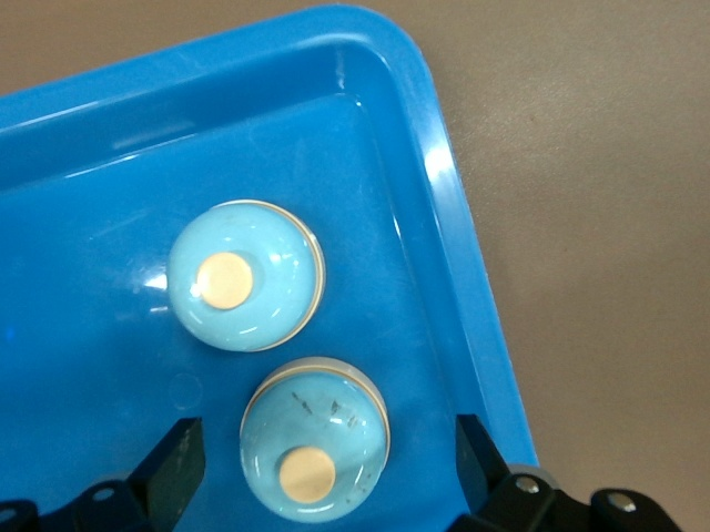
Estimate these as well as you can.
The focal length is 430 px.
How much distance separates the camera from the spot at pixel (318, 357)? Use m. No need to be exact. 0.20 meters
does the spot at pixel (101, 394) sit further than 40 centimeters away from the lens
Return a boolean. False
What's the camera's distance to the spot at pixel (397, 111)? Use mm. 167 millimeters
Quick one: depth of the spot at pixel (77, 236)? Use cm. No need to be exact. 20 centimeters
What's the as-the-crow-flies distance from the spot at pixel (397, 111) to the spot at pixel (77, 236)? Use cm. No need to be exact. 15 centimeters
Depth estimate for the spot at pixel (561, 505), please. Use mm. 101 millimeters
